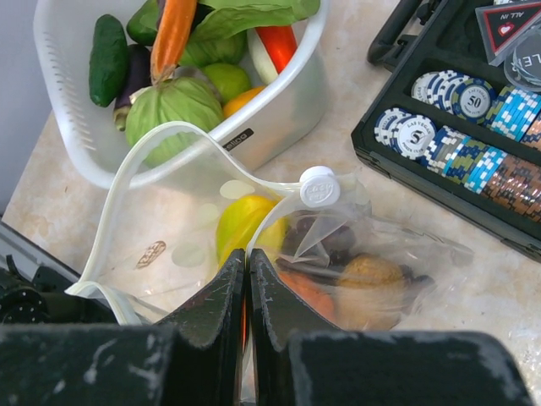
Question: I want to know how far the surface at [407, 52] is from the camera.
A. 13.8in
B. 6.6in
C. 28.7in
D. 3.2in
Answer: A

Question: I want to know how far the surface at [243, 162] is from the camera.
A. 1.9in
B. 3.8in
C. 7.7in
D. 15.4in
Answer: D

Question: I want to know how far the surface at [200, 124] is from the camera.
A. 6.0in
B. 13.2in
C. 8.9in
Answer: B

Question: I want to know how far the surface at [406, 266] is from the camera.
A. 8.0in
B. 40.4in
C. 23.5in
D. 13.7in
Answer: D

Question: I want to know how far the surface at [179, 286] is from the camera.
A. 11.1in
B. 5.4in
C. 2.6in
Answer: A

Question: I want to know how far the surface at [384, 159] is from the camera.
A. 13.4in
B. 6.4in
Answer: A

